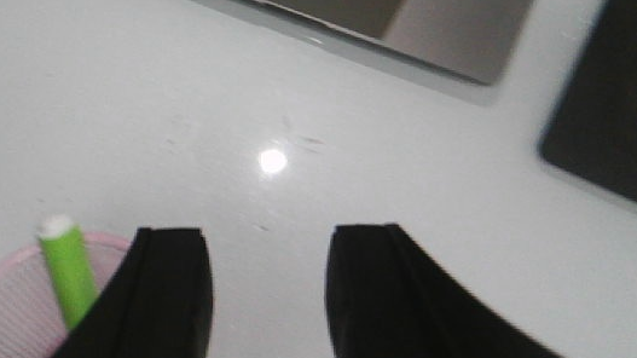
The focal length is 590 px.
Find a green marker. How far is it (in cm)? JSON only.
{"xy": [61, 238], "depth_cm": 23.1}
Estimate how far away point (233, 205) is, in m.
0.36
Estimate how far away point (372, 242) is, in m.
0.10
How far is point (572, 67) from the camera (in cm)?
41.9
